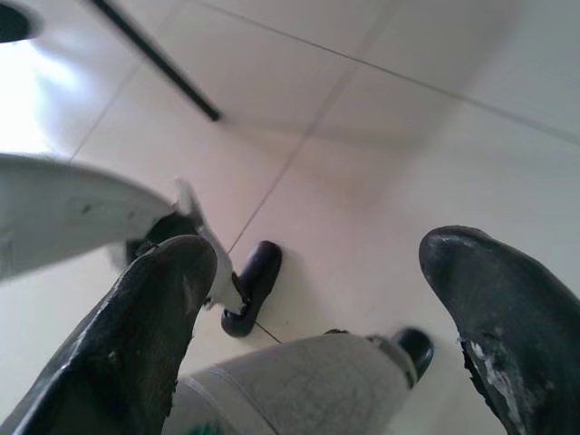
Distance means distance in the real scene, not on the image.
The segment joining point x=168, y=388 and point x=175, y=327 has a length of 1.2 cm.
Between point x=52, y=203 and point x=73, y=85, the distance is 91.9 cm.
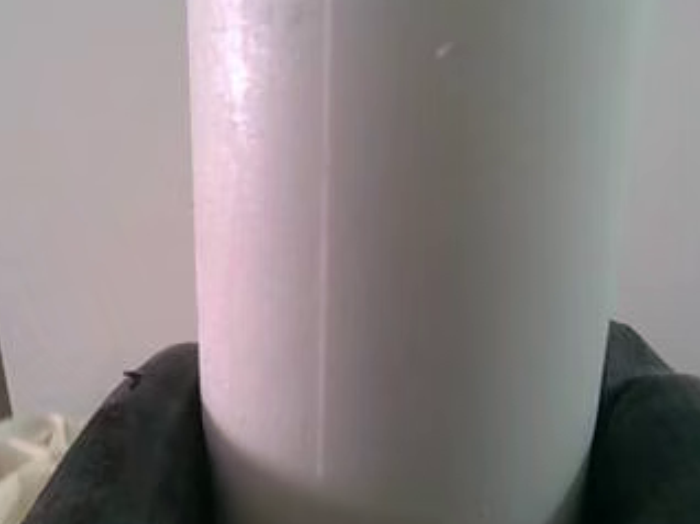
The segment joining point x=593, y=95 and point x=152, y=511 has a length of 4.4 cm.
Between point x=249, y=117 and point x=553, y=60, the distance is 2.2 cm.
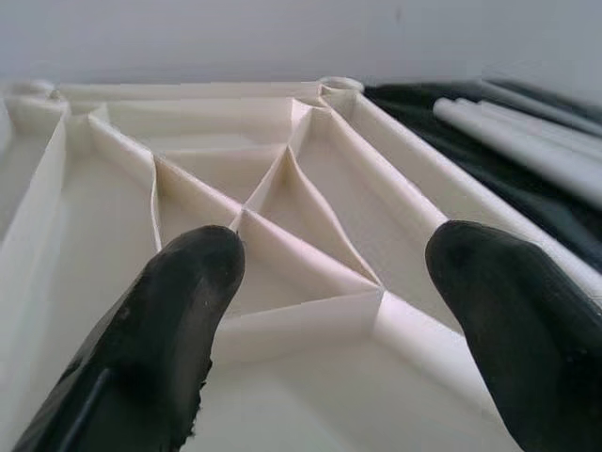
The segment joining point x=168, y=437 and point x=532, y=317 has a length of 6.4 cm.
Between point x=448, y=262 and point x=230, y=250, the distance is 5.3 cm.
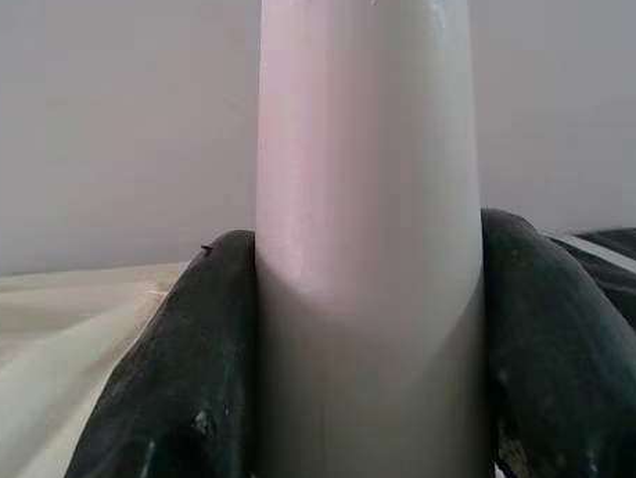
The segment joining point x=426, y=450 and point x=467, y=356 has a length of 1.2 cm.
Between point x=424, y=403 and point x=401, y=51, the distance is 4.4 cm.
